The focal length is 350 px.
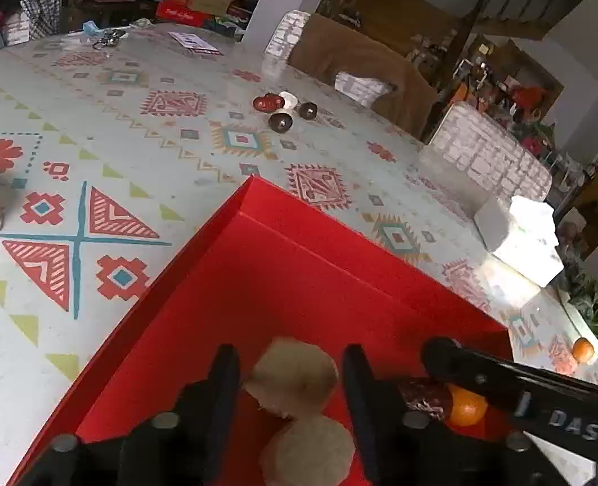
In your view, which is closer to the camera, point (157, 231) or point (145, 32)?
point (157, 231)

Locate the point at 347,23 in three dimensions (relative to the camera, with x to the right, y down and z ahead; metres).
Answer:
(0.515, -2.297, 3.079)

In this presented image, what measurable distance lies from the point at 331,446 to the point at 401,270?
14.1cm

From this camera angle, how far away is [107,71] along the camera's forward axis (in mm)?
342

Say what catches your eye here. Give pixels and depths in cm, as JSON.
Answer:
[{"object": "patterned table", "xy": [80, 188], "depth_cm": 19.8}, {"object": "red tray", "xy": [204, 312], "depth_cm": 17.2}]

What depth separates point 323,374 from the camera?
5.58 inches

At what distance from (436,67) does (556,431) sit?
3.432m

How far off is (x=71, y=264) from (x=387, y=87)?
840mm

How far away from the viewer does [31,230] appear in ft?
0.524

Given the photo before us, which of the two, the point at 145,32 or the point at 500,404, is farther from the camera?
the point at 145,32

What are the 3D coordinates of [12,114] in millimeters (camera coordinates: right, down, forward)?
(-259, -124, 219)

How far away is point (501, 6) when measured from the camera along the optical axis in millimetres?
3125

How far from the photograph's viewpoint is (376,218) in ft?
1.091

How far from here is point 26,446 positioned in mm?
88

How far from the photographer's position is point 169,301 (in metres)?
0.167

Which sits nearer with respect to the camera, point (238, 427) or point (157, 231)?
point (238, 427)

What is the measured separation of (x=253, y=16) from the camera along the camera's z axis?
7.036 ft

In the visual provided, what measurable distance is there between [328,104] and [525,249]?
0.389 m
